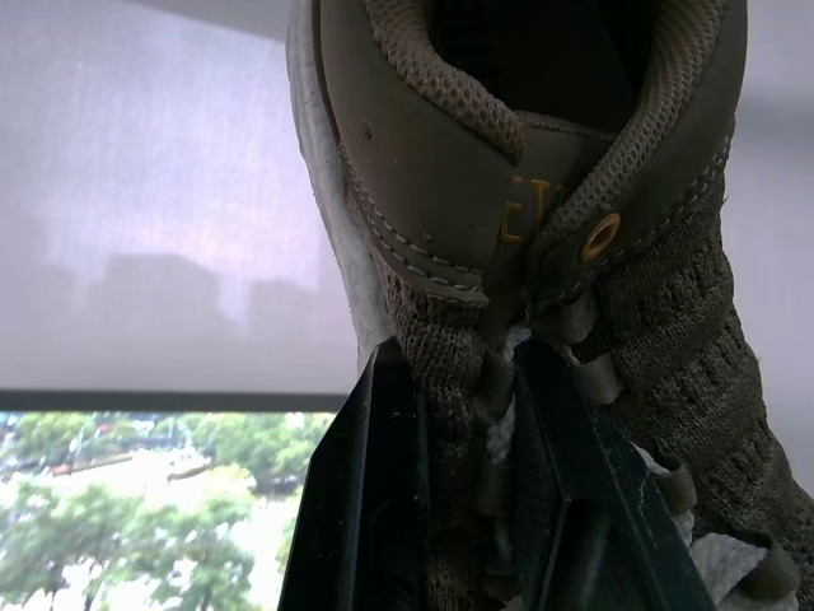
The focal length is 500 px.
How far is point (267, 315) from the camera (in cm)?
67.1
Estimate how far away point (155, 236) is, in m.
0.624
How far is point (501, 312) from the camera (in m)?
0.082
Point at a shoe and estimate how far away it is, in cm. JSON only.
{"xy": [515, 158], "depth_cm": 6.1}
